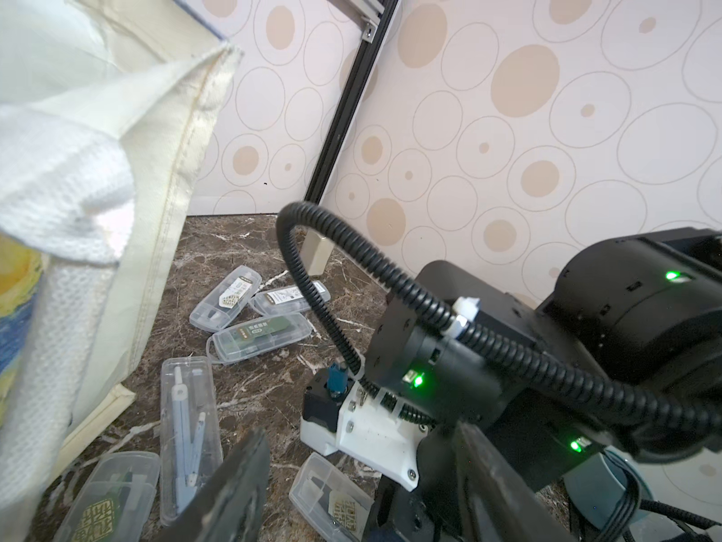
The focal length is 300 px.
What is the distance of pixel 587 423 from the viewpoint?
14.1 cm

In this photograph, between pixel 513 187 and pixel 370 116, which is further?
pixel 370 116

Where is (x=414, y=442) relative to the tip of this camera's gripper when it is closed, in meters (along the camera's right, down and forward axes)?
(0.037, 0.059, 0.111)

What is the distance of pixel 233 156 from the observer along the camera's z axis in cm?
58.3

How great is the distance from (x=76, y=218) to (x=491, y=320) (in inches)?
5.70

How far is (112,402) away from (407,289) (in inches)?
11.42

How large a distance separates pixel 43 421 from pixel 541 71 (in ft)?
2.214

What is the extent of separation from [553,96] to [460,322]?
554mm

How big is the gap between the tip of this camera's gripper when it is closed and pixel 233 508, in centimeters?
3.9

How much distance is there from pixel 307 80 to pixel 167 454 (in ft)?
1.999

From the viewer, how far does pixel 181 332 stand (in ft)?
1.160

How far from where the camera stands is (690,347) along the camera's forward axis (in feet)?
0.365

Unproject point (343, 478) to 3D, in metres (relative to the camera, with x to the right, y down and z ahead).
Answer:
(-0.017, 0.192, 0.300)

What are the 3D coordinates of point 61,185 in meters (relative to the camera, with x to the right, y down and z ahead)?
(-0.075, -0.020, 0.076)

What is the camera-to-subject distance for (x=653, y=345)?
0.116 m

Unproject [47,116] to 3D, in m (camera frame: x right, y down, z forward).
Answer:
(-0.084, -0.039, 0.081)

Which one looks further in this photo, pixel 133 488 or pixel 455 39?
pixel 455 39

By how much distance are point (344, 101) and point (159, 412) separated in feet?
2.128

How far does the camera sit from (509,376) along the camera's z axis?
0.469 feet

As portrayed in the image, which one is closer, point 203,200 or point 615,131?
point 615,131

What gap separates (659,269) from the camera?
0.435 feet

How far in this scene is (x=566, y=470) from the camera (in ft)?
0.483

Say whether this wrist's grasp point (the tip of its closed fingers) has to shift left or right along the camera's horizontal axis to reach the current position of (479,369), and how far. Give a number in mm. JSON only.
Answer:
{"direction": "right", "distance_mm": 55}

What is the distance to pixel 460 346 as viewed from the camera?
13.9cm

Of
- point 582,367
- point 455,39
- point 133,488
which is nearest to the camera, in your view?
point 582,367

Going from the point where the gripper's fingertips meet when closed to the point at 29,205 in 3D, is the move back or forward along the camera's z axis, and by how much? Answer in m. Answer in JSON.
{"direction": "back", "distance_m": 0.025}

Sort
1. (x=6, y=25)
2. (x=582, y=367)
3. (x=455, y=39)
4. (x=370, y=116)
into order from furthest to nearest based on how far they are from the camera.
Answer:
(x=370, y=116)
(x=455, y=39)
(x=6, y=25)
(x=582, y=367)
